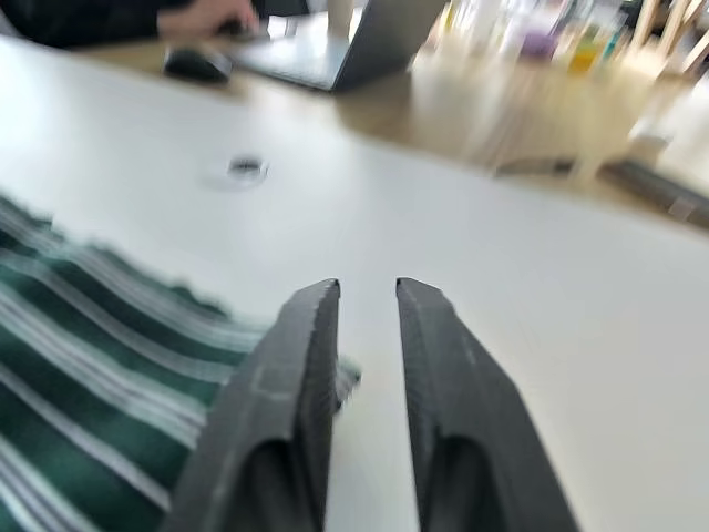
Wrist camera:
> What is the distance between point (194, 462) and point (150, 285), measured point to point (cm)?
Approximately 17.2 centimeters
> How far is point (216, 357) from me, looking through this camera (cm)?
Approximately 16.2 centimeters
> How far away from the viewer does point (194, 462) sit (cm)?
Approximately 4.9 centimeters
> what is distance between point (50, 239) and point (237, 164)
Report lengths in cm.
Approximately 15.9 centimeters
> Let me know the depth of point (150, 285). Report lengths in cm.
Approximately 19.1 centimeters
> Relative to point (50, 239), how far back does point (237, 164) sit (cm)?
Approximately 10.9 centimeters
